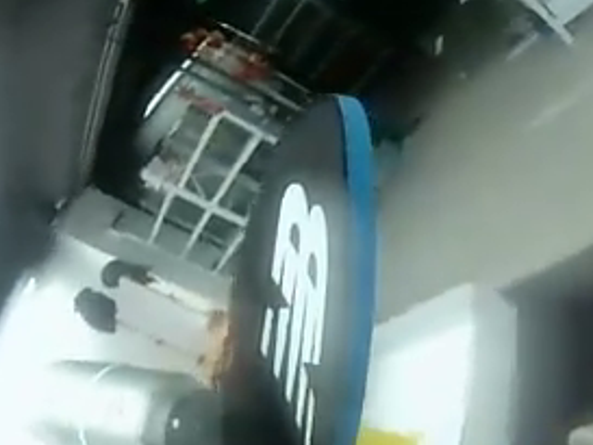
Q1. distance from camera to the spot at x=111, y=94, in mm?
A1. 4406

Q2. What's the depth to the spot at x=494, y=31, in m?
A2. 3.265

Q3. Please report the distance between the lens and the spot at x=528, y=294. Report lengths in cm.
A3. 63.6

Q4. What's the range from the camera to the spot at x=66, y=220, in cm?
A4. 494.1

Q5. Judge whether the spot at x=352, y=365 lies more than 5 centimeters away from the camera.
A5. yep

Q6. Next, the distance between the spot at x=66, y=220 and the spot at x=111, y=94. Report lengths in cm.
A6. 158.7

